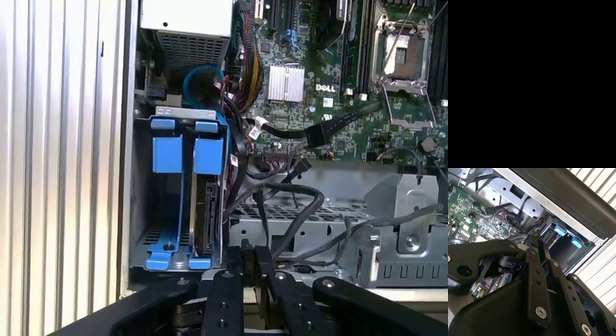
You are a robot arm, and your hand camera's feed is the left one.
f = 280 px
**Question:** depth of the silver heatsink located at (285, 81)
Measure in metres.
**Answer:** 0.337

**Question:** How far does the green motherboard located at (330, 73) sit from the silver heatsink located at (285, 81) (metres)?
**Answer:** 0.063

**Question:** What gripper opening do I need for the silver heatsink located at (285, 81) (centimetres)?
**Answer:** 4.3

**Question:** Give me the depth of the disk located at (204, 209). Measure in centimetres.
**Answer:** 21.4

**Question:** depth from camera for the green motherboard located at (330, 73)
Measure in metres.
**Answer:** 0.350

